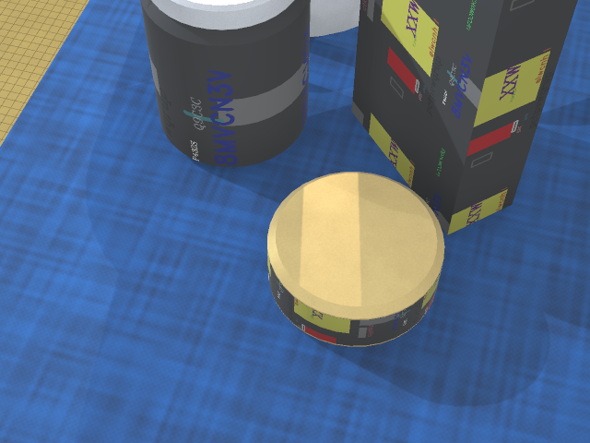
Query: the can how wide
Result: 8 cm
